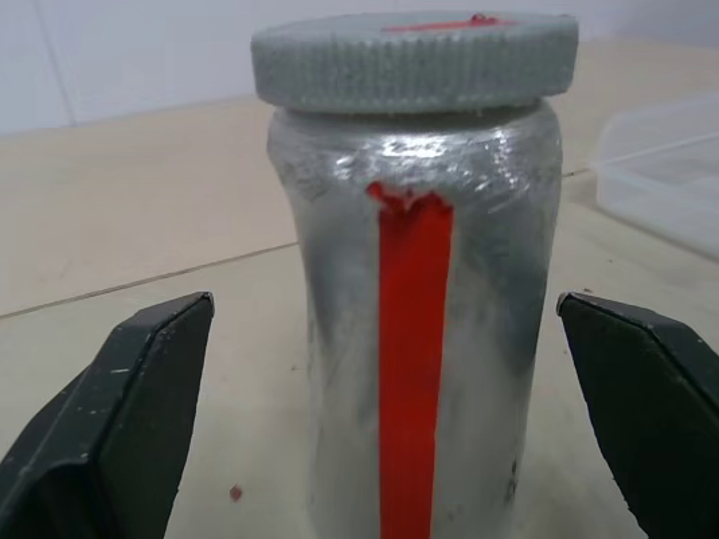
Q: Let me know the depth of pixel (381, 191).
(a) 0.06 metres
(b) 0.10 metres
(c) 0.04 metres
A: a
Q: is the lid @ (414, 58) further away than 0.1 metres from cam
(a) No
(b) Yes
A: a
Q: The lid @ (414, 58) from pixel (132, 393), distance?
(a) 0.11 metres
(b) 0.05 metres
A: b
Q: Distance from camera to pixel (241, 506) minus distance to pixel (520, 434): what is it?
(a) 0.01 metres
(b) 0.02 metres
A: b
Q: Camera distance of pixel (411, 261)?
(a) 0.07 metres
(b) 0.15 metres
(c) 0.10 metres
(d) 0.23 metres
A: a
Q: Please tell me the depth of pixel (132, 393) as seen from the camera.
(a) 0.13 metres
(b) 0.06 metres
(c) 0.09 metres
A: b
